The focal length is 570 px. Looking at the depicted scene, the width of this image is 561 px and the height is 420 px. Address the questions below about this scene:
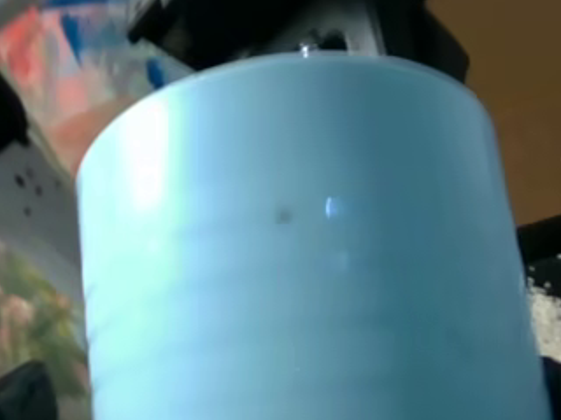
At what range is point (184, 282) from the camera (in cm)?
7.3

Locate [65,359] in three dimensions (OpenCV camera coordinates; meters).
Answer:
(-0.549, 0.383, 1.451)

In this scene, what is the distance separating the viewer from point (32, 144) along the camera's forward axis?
0.424 meters

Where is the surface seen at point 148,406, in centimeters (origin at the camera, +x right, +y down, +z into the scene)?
(-1.7, 2.5, 7.3)

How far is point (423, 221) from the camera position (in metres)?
0.072

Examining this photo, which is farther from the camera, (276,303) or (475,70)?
(475,70)

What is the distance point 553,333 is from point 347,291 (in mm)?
492

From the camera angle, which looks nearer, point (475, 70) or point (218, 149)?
point (218, 149)

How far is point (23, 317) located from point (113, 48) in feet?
2.537

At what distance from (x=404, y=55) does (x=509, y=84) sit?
80.0 centimetres

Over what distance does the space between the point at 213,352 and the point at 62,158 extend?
1.144m

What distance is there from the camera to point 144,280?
0.077 m

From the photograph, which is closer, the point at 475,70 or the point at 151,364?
the point at 151,364

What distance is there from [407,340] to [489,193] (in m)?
0.029

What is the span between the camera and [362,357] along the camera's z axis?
0.217ft

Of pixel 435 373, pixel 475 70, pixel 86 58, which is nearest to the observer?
pixel 435 373

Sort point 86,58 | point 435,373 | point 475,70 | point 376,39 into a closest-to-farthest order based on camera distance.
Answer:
point 435,373 < point 376,39 < point 475,70 < point 86,58

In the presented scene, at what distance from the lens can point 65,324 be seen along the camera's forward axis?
1.389 metres

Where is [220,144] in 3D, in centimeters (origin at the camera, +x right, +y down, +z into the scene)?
(-0.8, -0.9, 7.5)

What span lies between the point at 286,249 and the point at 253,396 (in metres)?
0.018

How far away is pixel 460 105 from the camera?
0.272 feet

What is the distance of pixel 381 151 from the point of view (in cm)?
7.3

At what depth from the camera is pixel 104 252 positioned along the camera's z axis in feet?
0.279
